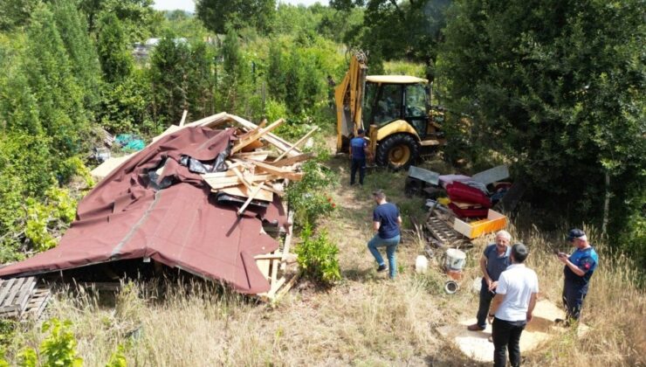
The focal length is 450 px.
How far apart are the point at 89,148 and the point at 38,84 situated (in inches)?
79.9

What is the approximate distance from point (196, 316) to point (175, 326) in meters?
0.25

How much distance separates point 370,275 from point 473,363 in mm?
2064

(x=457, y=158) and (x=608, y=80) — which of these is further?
(x=457, y=158)

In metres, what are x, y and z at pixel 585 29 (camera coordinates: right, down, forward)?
(4.43, -2.60, 7.60)

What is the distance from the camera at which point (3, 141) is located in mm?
7410

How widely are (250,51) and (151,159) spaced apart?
15040 mm

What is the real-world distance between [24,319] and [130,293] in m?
1.08

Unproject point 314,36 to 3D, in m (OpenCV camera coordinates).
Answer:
(-0.52, -9.15, 27.97)

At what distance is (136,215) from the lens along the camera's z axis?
630 cm

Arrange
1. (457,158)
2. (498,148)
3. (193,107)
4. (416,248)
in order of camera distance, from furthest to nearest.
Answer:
1. (193,107)
2. (457,158)
3. (498,148)
4. (416,248)

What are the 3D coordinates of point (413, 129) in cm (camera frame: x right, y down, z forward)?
(216, -128, 1073)

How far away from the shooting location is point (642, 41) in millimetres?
7156

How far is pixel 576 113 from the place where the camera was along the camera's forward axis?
720cm

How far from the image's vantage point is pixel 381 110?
11.0 metres

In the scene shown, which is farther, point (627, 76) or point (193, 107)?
point (193, 107)

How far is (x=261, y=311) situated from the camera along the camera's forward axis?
5.68 m

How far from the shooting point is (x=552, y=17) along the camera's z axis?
7957 millimetres

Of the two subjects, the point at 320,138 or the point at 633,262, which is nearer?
the point at 633,262

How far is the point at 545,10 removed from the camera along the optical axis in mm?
7961

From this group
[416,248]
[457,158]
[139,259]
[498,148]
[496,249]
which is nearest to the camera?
[496,249]

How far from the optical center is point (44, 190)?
26.2 ft

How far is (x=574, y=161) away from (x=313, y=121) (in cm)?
915
